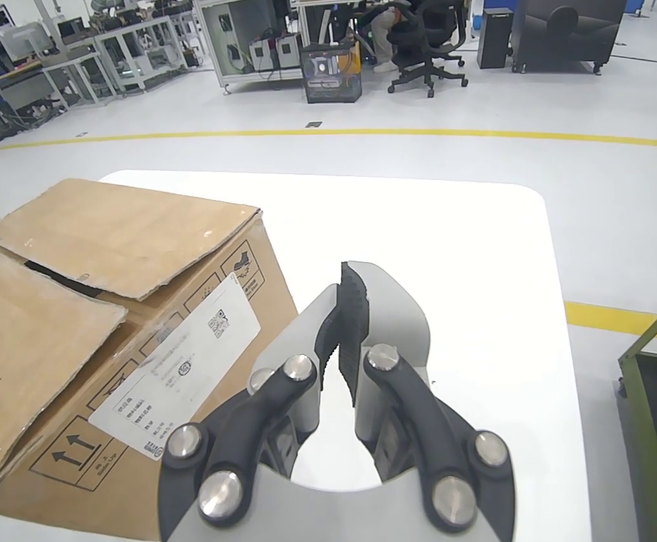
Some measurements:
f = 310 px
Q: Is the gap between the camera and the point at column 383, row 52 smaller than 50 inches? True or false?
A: false
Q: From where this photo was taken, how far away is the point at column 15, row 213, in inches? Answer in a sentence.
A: The estimated depth of the point at column 15, row 213 from the camera is 13.1 inches.
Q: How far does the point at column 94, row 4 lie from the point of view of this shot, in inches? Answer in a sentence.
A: Along the camera's viewing axis, the point at column 94, row 4 is 149.1 inches out.
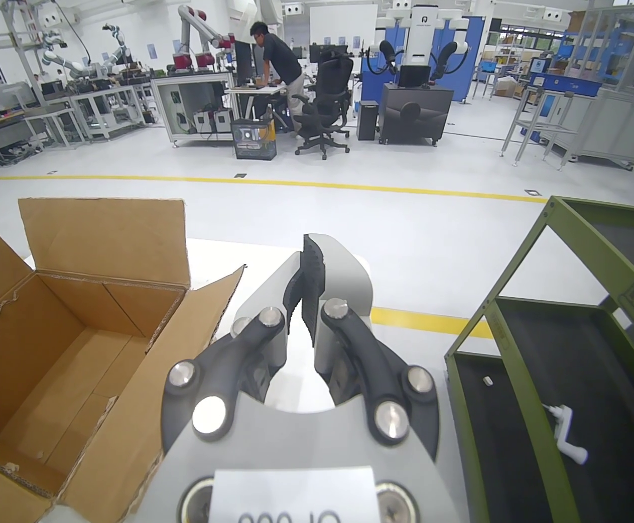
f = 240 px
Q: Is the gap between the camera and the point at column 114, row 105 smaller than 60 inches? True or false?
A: false
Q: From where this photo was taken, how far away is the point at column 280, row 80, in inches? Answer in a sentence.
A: The estimated depth of the point at column 280, row 80 from the camera is 117.9 inches.
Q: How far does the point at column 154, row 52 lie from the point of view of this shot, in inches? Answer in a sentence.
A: Along the camera's viewing axis, the point at column 154, row 52 is 173.8 inches out.
